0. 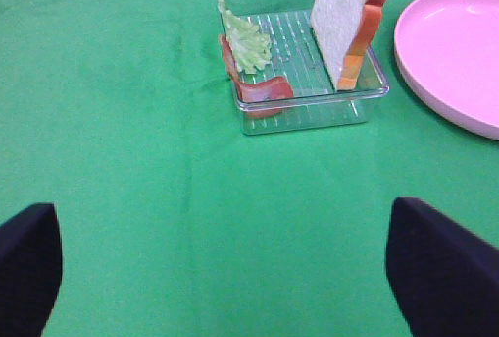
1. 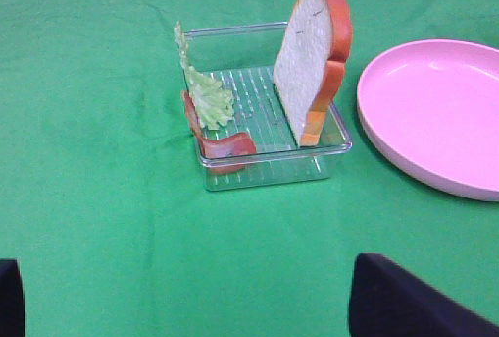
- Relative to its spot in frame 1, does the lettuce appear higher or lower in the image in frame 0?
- higher
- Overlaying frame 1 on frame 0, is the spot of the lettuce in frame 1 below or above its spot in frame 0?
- below
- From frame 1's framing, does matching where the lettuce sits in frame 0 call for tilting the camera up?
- no
